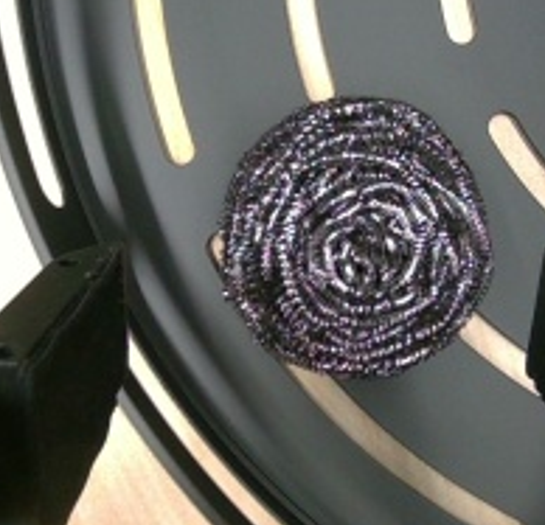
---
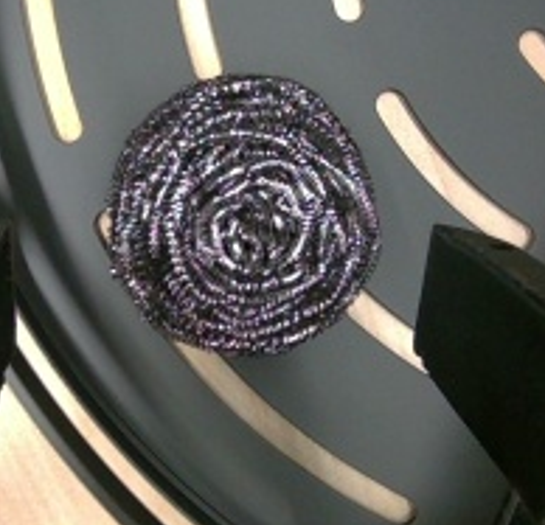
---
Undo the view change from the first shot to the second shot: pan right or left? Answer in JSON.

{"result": "left"}

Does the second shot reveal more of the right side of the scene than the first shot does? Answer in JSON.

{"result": "yes"}

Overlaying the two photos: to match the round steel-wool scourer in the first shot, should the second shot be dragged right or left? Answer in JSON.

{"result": "right"}

